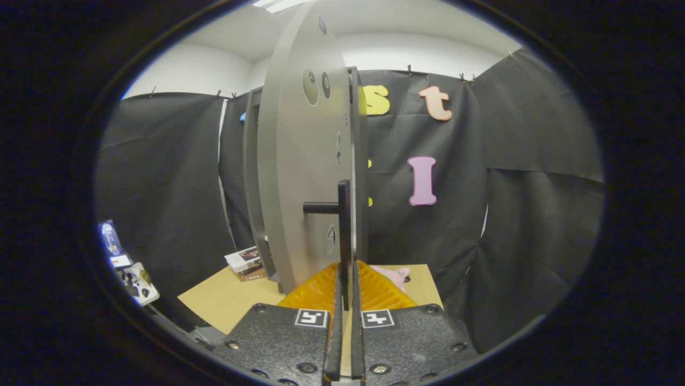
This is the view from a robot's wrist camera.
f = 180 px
**Question:** Camera-to-light wooden worktop near x=230, y=300 range (cm)?
**Answer:** About 52 centimeters.

**Question:** I'm trying to figure out if point x=216, y=182 or point x=493, y=151 is closer to the camera. Which?
**Answer:** Point x=493, y=151.

**Question:** How far does point x=238, y=152 sit from the light wooden worktop near x=230, y=300 (cm)?
**Answer:** About 110 centimeters.

